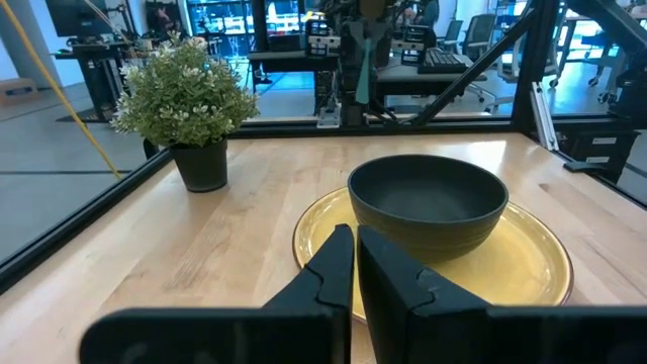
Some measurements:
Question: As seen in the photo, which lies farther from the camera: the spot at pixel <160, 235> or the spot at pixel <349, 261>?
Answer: spot at pixel <160, 235>

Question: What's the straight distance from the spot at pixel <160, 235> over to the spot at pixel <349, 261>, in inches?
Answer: 15.9

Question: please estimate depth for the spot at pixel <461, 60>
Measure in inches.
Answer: 45.4

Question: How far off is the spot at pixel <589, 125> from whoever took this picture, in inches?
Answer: 27.3

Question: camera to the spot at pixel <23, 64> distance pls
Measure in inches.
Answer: 203.0

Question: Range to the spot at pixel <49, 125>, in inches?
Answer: 173.4

